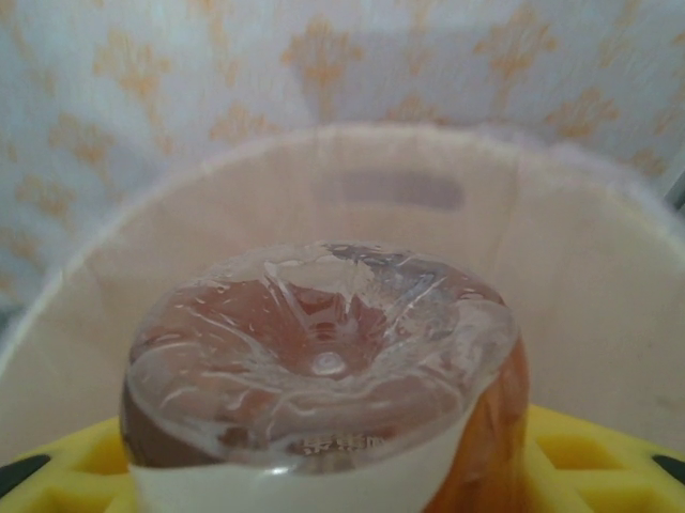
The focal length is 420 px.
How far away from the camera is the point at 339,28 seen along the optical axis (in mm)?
293

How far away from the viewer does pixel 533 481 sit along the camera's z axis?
0.190ft

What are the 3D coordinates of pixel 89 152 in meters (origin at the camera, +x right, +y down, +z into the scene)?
(-0.230, -0.090, 0.371)

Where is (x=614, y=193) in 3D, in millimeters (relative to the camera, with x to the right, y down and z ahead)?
(114, -25, 176)

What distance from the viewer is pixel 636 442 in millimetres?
67

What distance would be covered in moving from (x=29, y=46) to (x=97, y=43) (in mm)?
50

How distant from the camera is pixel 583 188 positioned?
0.599 feet

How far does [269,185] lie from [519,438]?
0.609 ft

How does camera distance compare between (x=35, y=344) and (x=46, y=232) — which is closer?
(x=35, y=344)

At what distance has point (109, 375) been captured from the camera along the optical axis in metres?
0.184

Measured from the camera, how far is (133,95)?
33.0cm

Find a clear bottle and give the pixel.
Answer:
(322, 354)

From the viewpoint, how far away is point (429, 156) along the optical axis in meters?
0.220

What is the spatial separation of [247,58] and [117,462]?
0.301m

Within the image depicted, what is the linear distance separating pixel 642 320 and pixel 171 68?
33.9 cm

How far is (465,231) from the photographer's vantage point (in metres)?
0.246

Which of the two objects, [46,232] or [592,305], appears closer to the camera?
[592,305]

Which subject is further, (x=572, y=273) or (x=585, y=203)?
(x=572, y=273)
